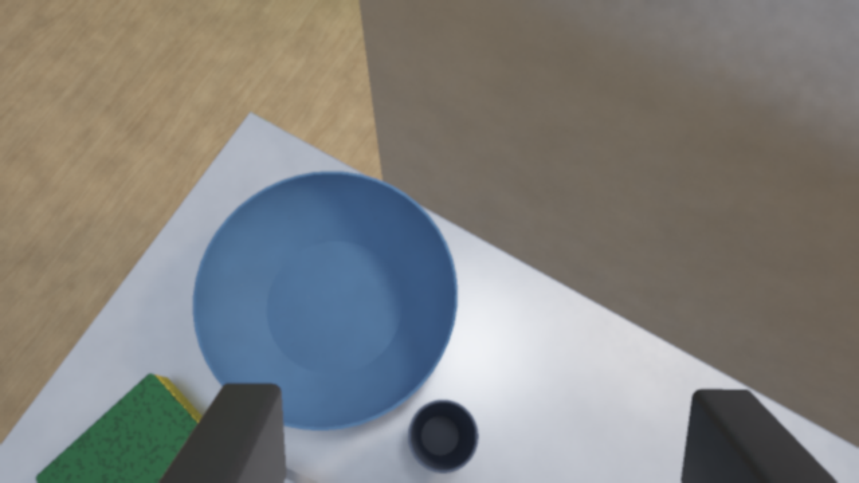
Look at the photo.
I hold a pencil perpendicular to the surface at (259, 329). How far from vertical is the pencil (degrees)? 32°
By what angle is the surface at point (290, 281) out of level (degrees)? 0°
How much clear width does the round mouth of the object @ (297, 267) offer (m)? 0.19 m
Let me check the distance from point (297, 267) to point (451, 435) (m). 0.19 m
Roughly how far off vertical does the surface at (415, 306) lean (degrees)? 56°
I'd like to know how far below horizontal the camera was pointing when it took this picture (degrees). 73°
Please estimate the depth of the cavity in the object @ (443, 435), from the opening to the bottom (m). 0.06 m
